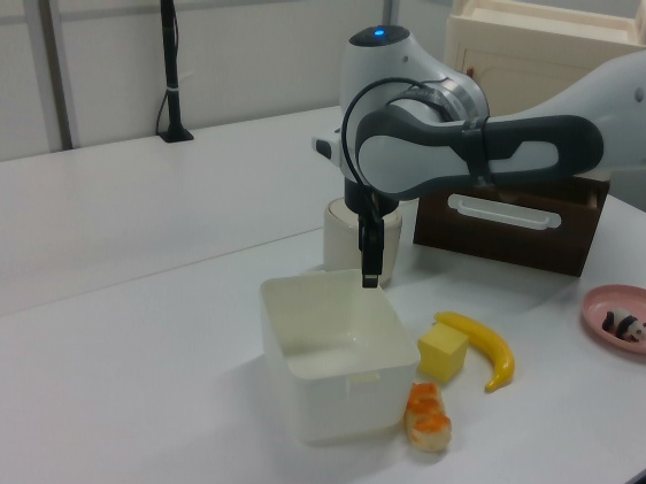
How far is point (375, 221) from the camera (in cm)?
92.0
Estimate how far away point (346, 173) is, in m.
0.88
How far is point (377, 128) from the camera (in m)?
0.71
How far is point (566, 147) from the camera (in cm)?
63.4
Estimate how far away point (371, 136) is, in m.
0.71
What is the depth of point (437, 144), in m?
0.69
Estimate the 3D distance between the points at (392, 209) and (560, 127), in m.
0.33
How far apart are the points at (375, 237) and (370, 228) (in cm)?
2.4
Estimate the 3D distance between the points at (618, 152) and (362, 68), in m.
0.30
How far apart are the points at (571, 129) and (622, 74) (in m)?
0.07
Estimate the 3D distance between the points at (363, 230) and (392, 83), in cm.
22.2
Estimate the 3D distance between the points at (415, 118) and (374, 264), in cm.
27.7
